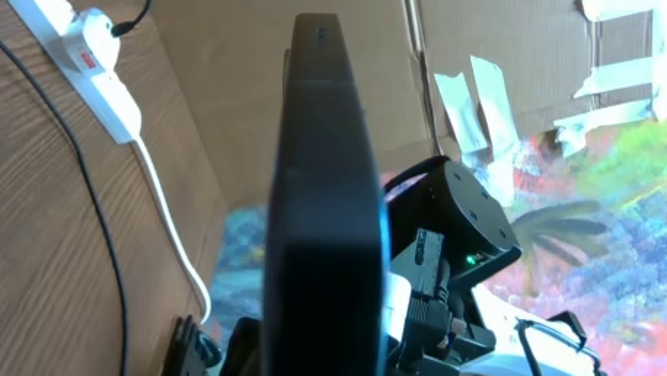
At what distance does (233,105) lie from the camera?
89.1cm

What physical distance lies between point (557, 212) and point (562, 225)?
4.1cm

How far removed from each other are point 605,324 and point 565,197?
1.371ft

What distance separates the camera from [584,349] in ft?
1.460

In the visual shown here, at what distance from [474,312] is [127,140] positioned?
17.08 inches

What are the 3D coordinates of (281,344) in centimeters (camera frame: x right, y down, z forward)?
(-0.6, 1.8, 5.2)

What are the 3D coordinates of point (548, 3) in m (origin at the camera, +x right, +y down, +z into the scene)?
(0.372, -0.321, 0.872)

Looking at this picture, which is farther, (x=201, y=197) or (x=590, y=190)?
(x=590, y=190)

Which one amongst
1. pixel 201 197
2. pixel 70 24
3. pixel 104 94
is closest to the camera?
pixel 70 24

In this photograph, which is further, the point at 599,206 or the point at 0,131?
the point at 599,206

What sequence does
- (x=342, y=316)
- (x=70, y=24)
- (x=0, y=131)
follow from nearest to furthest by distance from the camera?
(x=342, y=316) → (x=0, y=131) → (x=70, y=24)

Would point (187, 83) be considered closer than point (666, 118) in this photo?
Yes

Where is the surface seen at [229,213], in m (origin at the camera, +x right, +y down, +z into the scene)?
(-0.222, 0.054, 0.986)

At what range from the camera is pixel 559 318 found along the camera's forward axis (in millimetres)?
468

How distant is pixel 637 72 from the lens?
3.104 feet

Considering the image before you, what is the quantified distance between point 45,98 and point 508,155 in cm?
85.9

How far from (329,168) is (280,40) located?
0.835 metres

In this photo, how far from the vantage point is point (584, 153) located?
3.352ft

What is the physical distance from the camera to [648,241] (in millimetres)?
1140

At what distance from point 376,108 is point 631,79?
483 millimetres

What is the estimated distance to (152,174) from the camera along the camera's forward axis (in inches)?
23.88

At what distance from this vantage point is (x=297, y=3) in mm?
824

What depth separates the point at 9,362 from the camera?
30.5 centimetres
